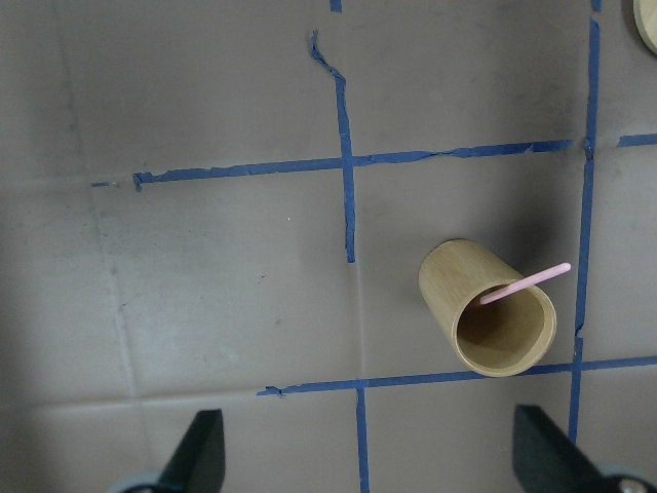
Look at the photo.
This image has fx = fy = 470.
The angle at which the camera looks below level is 76°.
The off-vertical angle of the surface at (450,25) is 90°.
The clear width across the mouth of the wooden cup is 7.5 centimetres.
